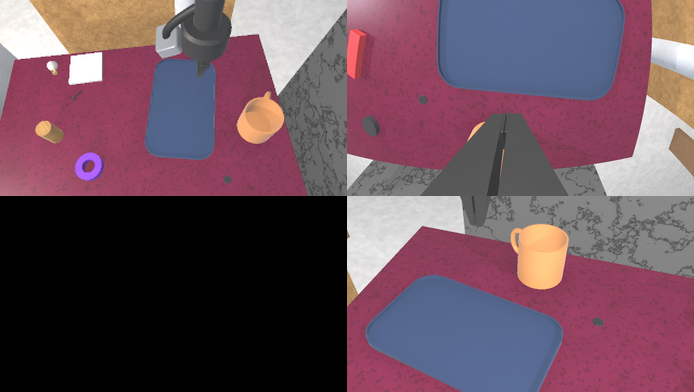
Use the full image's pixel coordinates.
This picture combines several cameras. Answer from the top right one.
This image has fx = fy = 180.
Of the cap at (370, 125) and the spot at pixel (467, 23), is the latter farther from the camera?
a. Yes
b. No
b.

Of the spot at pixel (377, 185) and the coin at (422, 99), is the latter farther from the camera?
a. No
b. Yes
a.

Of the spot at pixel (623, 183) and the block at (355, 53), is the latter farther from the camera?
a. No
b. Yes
a.

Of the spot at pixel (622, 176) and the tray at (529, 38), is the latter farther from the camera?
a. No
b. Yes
a.

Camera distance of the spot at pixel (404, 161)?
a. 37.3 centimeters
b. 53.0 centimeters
a.

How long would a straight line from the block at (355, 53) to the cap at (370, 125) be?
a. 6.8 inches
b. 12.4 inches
a.

